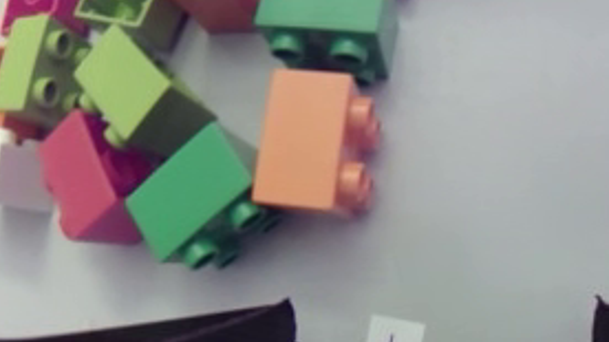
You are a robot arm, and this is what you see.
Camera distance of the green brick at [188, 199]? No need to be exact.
I'd estimate 12cm.
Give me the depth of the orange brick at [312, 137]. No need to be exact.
Its depth is about 11cm.
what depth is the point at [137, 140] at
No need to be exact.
It's 13cm away.
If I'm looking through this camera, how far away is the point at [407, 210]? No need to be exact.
About 13cm from the camera.
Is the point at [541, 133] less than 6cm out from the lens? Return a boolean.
false
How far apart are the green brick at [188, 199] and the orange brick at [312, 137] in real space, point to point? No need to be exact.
Looks like 3cm.
